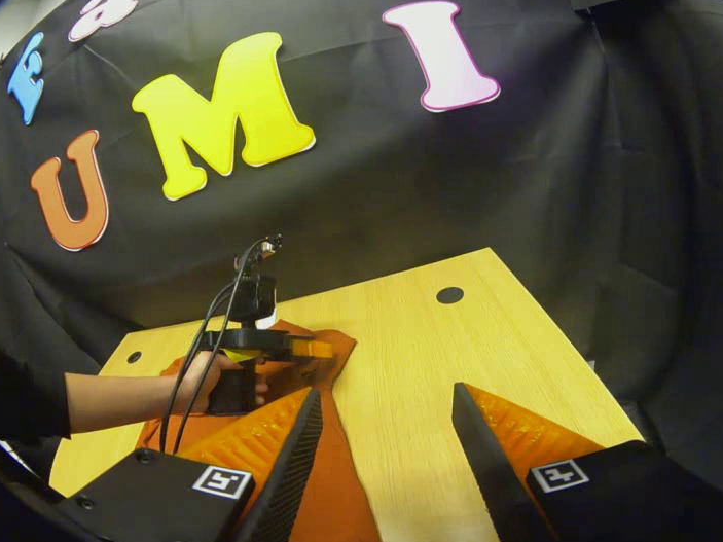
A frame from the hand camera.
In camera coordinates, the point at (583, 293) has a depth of 33.0 inches.
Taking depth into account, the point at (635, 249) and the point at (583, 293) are 9.0 inches apart.
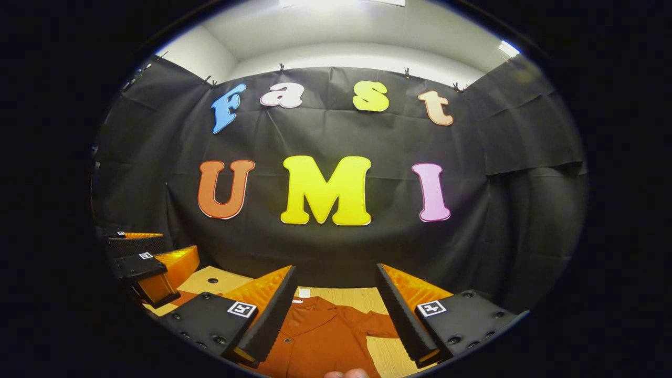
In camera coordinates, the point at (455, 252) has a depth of 26.6 inches.
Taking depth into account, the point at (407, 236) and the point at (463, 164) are 21.5 inches apart.
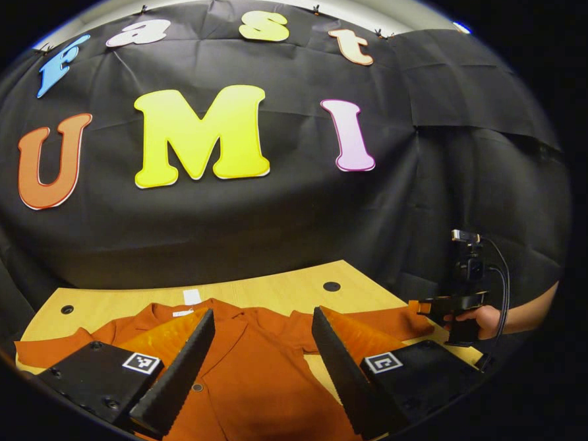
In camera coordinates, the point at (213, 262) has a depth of 23.2 inches.
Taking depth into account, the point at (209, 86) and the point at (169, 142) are 8.8 inches apart.
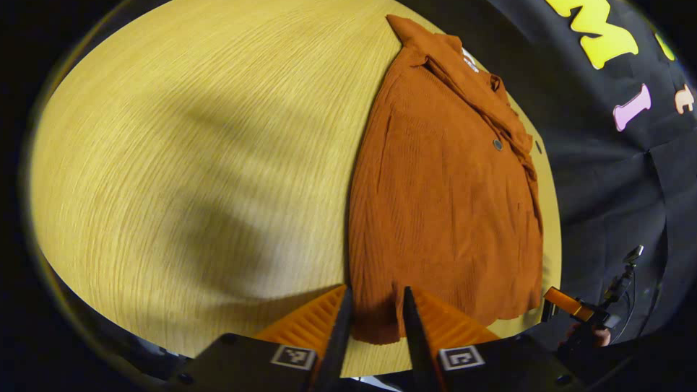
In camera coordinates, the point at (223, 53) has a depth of 4.5 inches.
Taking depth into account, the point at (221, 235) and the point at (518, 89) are 32.3 inches apart.
